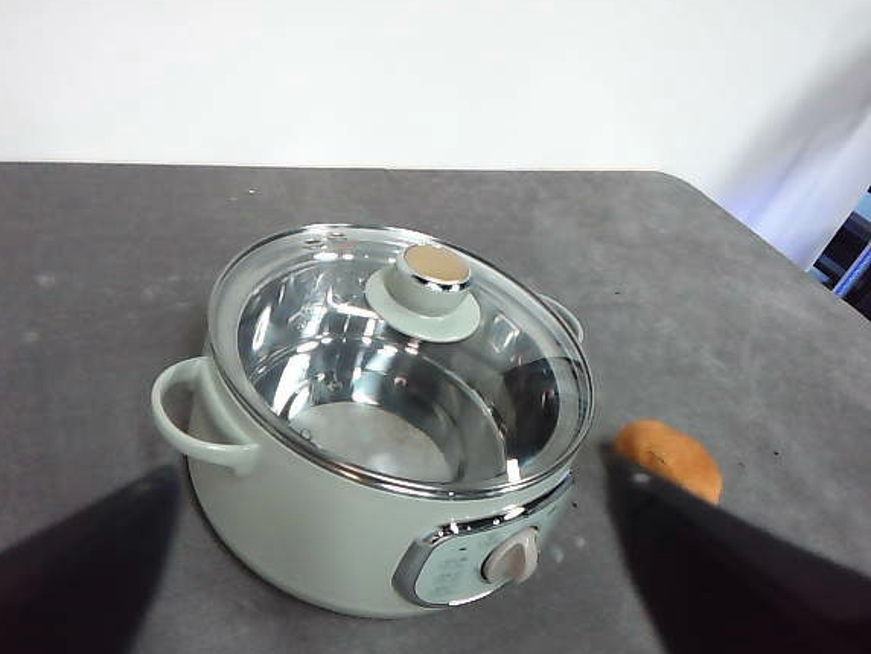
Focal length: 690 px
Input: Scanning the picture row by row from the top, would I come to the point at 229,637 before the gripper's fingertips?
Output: No.
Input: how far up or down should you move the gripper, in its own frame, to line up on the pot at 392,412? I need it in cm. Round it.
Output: Shift 17 cm down.
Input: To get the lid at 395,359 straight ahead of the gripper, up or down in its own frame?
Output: Go down.
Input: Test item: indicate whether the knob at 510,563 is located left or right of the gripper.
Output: Right for the knob at 510,563.
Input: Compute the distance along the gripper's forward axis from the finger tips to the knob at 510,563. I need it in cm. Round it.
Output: 19 cm forward.
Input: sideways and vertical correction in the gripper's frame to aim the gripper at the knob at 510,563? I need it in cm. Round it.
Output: You'd move 6 cm right and 17 cm down.
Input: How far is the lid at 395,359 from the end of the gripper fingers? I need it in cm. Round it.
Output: About 40 cm straight-line.
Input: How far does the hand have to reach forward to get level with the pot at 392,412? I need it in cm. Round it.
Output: 38 cm along the approach axis.
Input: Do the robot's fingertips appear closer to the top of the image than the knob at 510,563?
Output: Yes.
